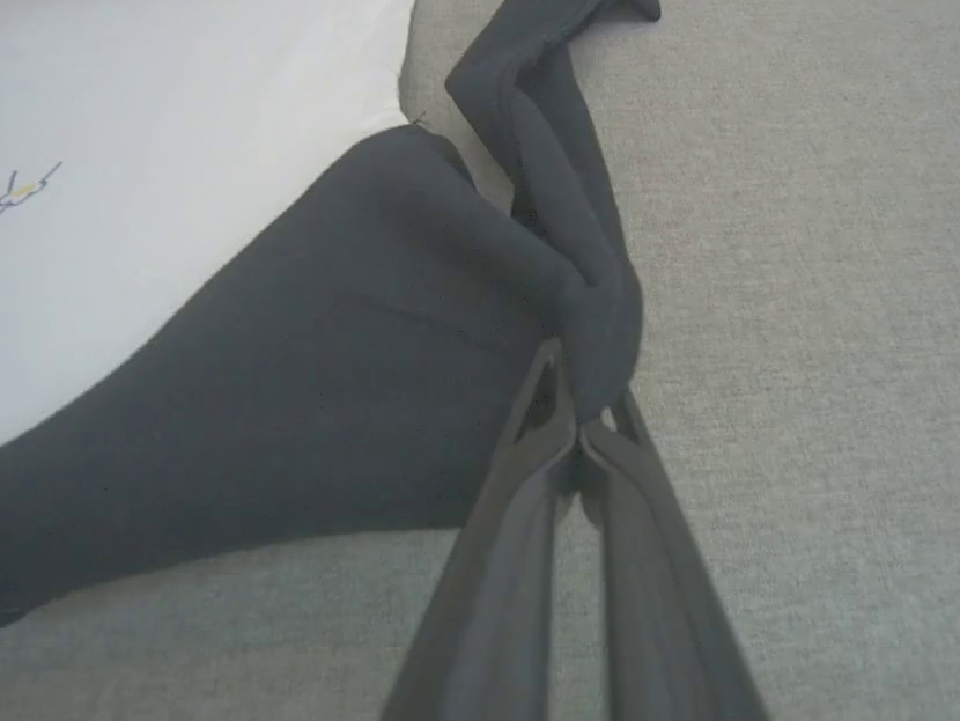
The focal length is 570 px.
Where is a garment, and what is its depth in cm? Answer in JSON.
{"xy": [295, 421], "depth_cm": 16.3}
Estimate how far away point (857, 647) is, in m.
0.15
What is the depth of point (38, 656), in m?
0.15
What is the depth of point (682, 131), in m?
0.24
